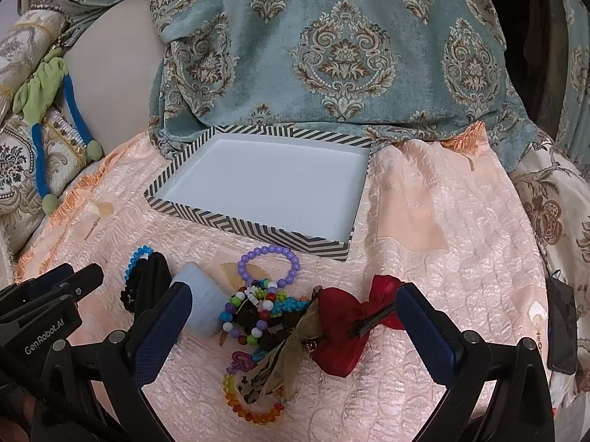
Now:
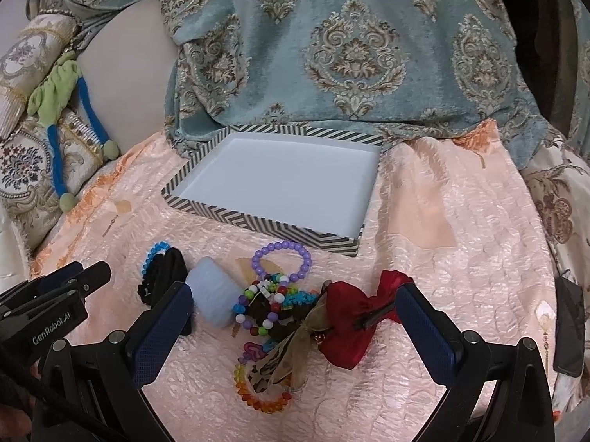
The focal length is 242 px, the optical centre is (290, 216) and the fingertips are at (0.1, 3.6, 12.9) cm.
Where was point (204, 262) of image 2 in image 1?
[188, 267]
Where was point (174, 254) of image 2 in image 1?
[157, 259]
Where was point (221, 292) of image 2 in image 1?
[207, 298]
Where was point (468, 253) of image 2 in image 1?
[459, 256]
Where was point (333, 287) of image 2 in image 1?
[324, 293]
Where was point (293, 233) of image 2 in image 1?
[281, 237]
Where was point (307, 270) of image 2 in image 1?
[295, 275]
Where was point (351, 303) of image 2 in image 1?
[344, 309]
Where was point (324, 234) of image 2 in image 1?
[313, 238]
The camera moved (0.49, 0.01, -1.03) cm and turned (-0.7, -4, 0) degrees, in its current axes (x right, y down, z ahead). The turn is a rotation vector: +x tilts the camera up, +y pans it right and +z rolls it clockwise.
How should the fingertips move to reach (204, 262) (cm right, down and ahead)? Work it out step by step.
Same point in image 1: (188, 267)
Lens distortion: small
Without the rotation = (188, 267) rotated by (0.7, 4, 0) degrees = (208, 263)
Parallax in x = 208 - 204 = 4 px, too small to triangulate
Estimated depth ~ 25.4 cm
Right of the camera ~ -9.6 cm
Down from the camera ~ 5.1 cm
Offset = (right, down, depth) - fingertips = (-9.6, 5.1, 25.4) - (0.1, 3.6, 12.9) = (-9.7, 1.5, 12.5) cm
Between the fingers? no
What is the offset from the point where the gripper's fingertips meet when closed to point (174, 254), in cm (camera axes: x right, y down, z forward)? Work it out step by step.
Same point in image 1: (157, 259)
Lens distortion: too large to triangulate
Estimated depth ~ 26.3 cm
Right of the camera ~ -13.8 cm
Down from the camera ~ 4.5 cm
Offset = (right, down, depth) - fingertips = (-13.8, 4.5, 26.3) - (0.1, 3.6, 12.9) = (-13.9, 0.9, 13.4) cm
Between the fingers? no
